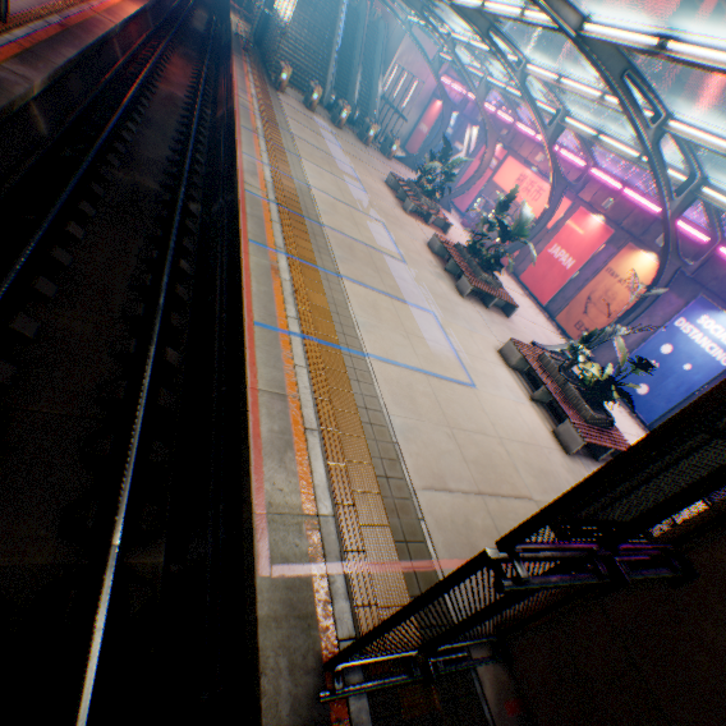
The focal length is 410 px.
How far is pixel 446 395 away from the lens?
8.95 metres

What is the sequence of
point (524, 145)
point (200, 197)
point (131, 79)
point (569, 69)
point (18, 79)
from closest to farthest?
1. point (18, 79)
2. point (200, 197)
3. point (131, 79)
4. point (524, 145)
5. point (569, 69)

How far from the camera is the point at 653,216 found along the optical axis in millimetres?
15655

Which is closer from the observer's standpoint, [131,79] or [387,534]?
[387,534]

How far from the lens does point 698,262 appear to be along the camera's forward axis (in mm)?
13930

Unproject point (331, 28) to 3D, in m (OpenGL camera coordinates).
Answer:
(-2.33, 25.35, -31.88)

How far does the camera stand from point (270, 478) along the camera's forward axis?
514 cm

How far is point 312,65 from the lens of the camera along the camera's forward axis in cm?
3030

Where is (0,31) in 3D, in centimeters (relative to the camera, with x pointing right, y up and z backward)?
(-872, 798, -1045)

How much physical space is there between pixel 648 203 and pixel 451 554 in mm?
16840

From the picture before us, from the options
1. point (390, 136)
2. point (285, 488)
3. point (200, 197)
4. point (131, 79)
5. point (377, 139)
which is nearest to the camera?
point (285, 488)

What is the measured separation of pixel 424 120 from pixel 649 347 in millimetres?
28124

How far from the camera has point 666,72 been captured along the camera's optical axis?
4496 cm

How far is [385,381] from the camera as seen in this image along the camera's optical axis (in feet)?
26.4

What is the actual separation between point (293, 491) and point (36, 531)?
2.78m

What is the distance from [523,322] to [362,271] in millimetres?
8585

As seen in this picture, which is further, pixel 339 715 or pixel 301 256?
pixel 301 256

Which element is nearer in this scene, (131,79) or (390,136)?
(131,79)

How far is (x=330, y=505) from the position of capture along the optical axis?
5288 mm

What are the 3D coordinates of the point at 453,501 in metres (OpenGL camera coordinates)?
(1.47, -2.26, -6.52)

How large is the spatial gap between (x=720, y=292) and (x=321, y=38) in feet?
104

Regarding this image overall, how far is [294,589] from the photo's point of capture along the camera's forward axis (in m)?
4.29

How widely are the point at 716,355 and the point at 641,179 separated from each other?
8.65m
